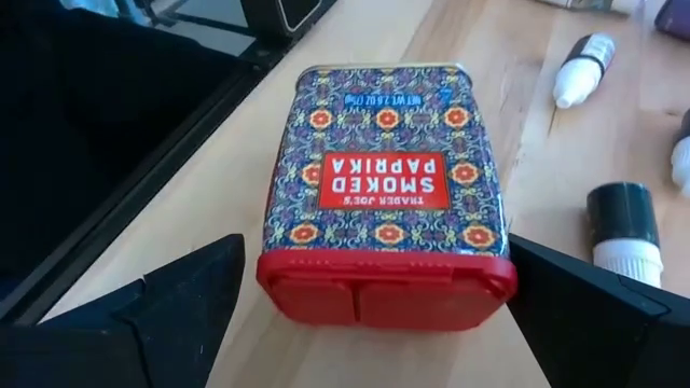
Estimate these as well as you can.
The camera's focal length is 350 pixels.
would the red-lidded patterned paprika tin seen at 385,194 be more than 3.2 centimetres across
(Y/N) Y
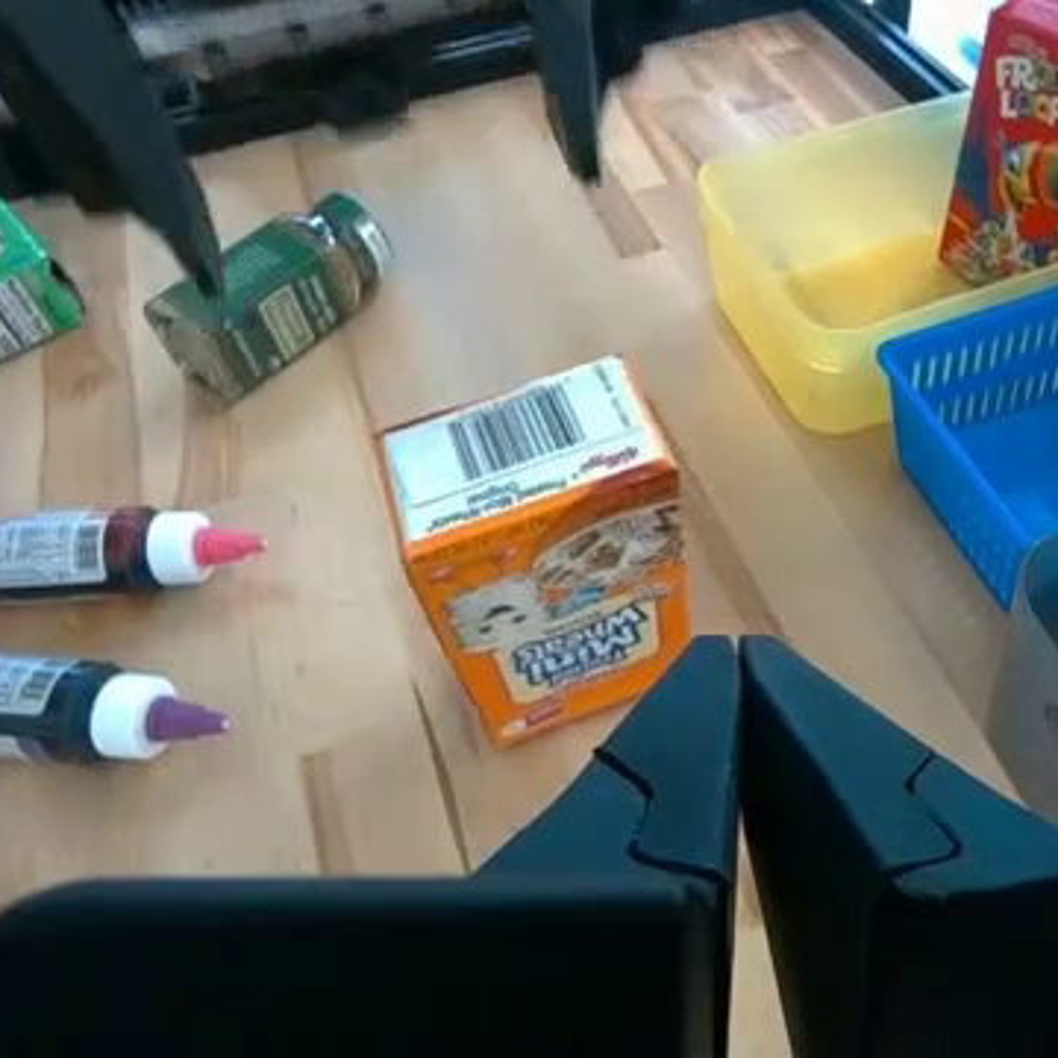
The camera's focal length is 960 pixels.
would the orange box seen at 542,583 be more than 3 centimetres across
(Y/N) Y
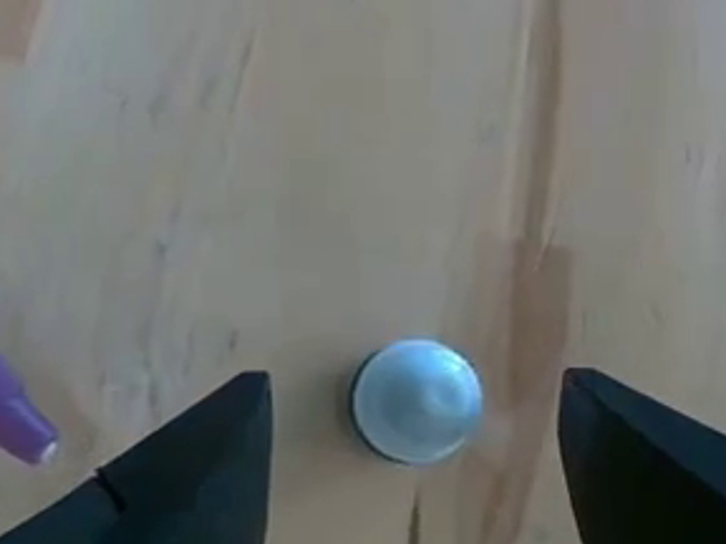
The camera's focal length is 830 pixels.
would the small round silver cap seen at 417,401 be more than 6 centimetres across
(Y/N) N
